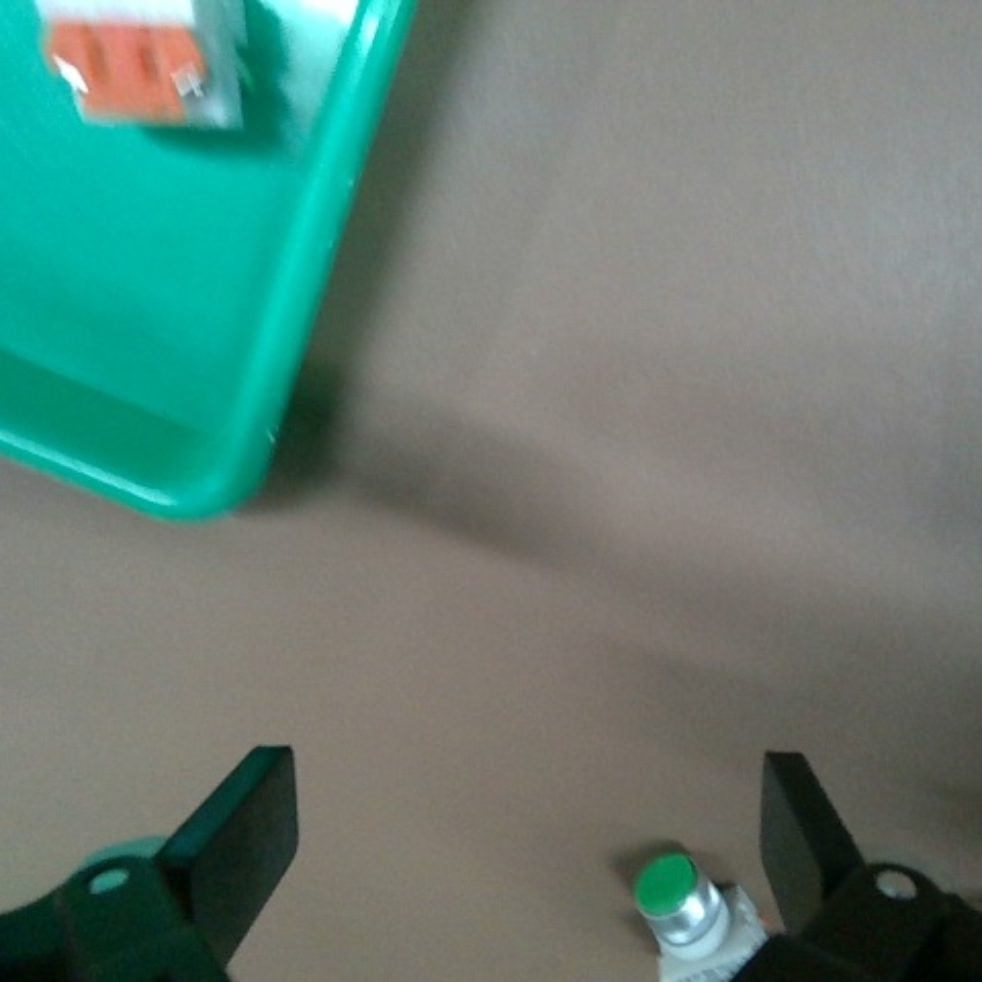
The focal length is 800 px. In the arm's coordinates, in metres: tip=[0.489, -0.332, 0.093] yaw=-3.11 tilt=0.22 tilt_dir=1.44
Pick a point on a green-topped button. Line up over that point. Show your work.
Green-topped button: pixel (667, 880)
Going straight down, the gripper lands at: (560, 596)
Offset right in the image ≈ 0.036 m
Offset up in the image ≈ -0.106 m
Image right, in the arm's axes = (cos(yaw), sin(yaw)) = (cos(-3.11), sin(-3.11)) = (-1.000, -0.032)
Image up, in the arm's axes = (-sin(yaw), cos(yaw)) = (0.032, -1.000)
Move = offset right · image right + offset up · image up = 0.036 · (-1.000, -0.032) + (-0.106) · (0.032, -1.000) = (-0.039, 0.105) m
Goal = tip + move = (0.489, -0.332) + (-0.039, 0.105) = (0.450, -0.227) m
Length of the move = √((-0.039)² + 0.105²) = 0.112 m
Lined up to begin with (within 0.02 m)? 0.112 ≥ 0.02, so no
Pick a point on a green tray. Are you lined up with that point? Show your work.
Green tray: pixel (121, 277)
Going straight down, the gripper lands at: (560, 596)
Offset right in the image ≈ -0.125 m
Offset up in the image ≈ 0.104 m
Image right, in the arm's axes = (cos(yaw), sin(yaw)) = (cos(-3.11), sin(-3.11)) = (-1.000, -0.032)
Image up, in the arm's axes = (-sin(yaw), cos(yaw)) = (0.032, -1.000)
Move = offset right · image right + offset up · image up = -0.125 · (-1.000, -0.032) + 0.104 · (0.032, -1.000) = (0.128, -0.100) m
Goal = tip + move = (0.489, -0.332) + (0.128, -0.100) = (0.617, -0.432) m
Length of the move = √(0.128² + (-0.100)²) = 0.162 m
Lined up (within 0.02 m)? 0.162 ≥ 0.02, so no
